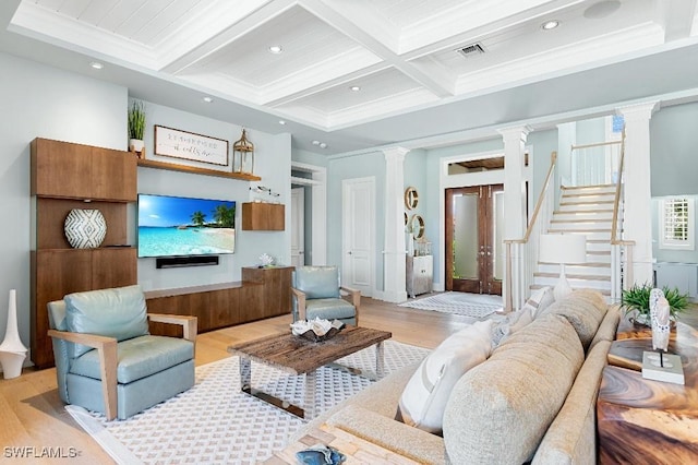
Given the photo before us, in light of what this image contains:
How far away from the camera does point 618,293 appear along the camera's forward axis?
15.1ft

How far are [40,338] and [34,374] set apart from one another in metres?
0.30

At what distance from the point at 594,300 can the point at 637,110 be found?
132 inches

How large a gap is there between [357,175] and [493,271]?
3290 mm

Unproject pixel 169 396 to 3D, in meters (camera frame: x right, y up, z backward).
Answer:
(-1.30, -1.19, -2.83)

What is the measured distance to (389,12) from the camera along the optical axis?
10.8 ft

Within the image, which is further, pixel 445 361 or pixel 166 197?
pixel 166 197

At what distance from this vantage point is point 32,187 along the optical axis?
3.63 m

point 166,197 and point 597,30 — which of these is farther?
point 166,197

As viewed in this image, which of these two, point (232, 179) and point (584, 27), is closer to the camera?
point (584, 27)

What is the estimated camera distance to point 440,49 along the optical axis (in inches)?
138

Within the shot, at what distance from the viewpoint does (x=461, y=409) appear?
0.97 m

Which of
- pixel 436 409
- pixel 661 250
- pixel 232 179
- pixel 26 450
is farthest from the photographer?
pixel 661 250

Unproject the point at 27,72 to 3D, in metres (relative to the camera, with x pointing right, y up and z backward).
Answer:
(-2.99, 1.49, -3.62)

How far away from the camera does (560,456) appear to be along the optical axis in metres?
0.85

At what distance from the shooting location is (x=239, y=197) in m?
5.74

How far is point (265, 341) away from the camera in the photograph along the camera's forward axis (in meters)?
2.93

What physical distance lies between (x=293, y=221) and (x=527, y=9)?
5.94 metres

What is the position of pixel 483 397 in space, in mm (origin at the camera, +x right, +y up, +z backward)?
(324, -398, -938)

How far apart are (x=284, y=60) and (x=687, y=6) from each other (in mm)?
3448

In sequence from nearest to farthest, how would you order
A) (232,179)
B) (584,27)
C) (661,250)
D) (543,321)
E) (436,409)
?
(436,409) → (543,321) → (584,27) → (232,179) → (661,250)

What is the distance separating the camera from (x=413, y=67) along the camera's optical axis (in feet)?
12.8

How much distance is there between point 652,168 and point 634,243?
2639 mm
